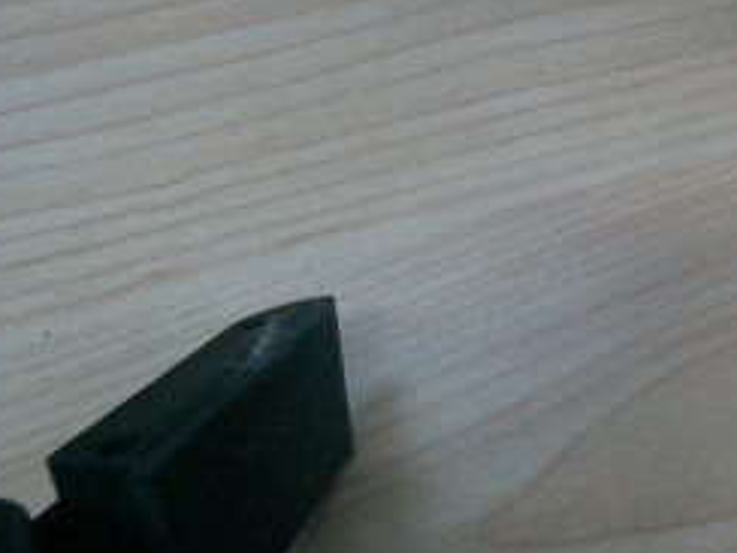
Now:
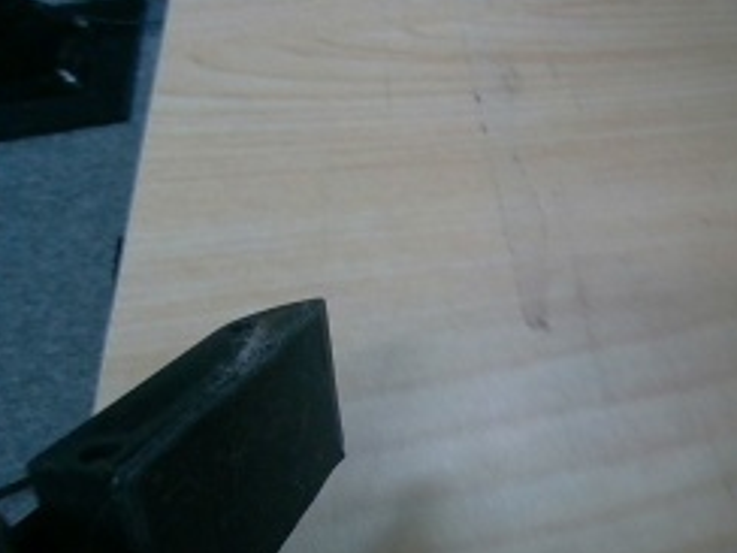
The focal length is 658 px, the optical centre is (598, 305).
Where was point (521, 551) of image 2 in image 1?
[230, 94]
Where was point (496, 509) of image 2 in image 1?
[212, 69]
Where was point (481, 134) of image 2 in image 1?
out of view
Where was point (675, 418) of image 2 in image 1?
[374, 0]
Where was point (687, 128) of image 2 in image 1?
out of view
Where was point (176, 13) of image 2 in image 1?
out of view
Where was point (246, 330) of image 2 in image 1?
on the gripper
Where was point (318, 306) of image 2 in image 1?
on the gripper
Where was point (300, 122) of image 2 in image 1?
out of view
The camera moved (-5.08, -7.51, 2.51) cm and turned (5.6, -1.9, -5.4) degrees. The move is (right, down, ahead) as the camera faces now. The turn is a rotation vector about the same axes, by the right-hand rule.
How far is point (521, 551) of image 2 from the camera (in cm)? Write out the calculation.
Same point in image 1: (230, 94)
Lens distortion: small
With the camera's turn undone = (230, 94) rotated by (-5.6, 1.9, 5.4) degrees = (285, 135)
Disparity in y = 135 − 551 = -416 px
Pixels from centre = 135 − 305 = -170 px
Depth = (focal length × move down − pixels from centre × move ahead) ÷ disparity = (658 × (-7.51) − (-170) × 2.51) ÷ (-416) = (-4941.58 − (-426.7)) ÷ (-416) = -4514.88 ÷ (-416) = 10.9 cm
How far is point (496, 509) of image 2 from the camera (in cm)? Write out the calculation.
Same point in image 1: (212, 69)
Lens distortion: small
With the camera's turn undone = (212, 69) rotated by (-5.6, 1.9, 5.4) degrees = (272, 111)
Disparity in y = 111 − 509 = -398 px
Pixels from centre = 111 − 305 = -194 px
Depth = (focal length × move down − pixels from centre × move ahead) ÷ disparity = (658 × (-7.51) − (-194) × 2.51) ÷ (-398) = (-4941.58 − (-486.94)) ÷ (-398) = -4454.64 ÷ (-398) = 11.2 cm
